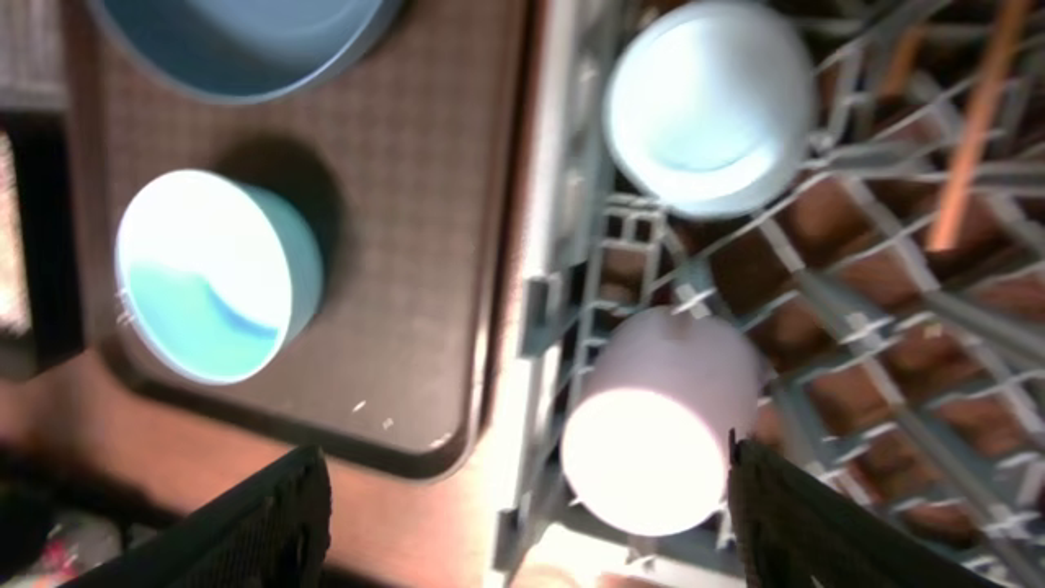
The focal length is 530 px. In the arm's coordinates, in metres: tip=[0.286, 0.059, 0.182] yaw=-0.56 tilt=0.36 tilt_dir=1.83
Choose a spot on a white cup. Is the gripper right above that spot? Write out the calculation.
White cup: at (673, 384)
Going straight down, the gripper lands at: (615, 295)
Gap right in the image ≈ 0.028 m
Gap up in the image ≈ -0.013 m
Image right, in the arm's axes = (cos(yaw), sin(yaw)) = (cos(-0.56), sin(-0.56)) = (0.847, -0.531)
Image up, in the arm's axes = (-sin(yaw), cos(yaw)) = (0.531, 0.847)
Move = gap right · image right + gap up · image up = 0.028 · (0.847, -0.531) + (-0.013) · (0.531, 0.847) = (0.017, -0.026) m
New position = tip + move = (0.286, 0.059) + (0.017, -0.026) = (0.303, 0.033) m
Distance to move = √(0.017² + (-0.026)²) = 0.031 m
Lined up (within 0.02 m)? 0.031 ≥ 0.02, so no
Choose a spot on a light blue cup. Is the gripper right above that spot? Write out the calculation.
Light blue cup: at (219, 268)
Going straight down, the gripper lands at: (615, 295)
Gap right in the image ≈ -0.254 m
Gap up in the image ≈ 0.001 m
Image right, in the arm's axes = (cos(yaw), sin(yaw)) = (cos(-0.56), sin(-0.56)) = (0.847, -0.531)
Image up, in the arm's axes = (-sin(yaw), cos(yaw)) = (0.531, 0.847)
Move = gap right · image right + gap up · image up = -0.254 · (0.847, -0.531) + 0.001 · (0.531, 0.847) = (-0.215, 0.136) m
New position = tip + move = (0.286, 0.059) + (-0.215, 0.136) = (0.071, 0.195) m
Distance to move = √((-0.215)² + 0.136²) = 0.254 m
Lined up (within 0.02 m)? 0.254 ≥ 0.02, so no
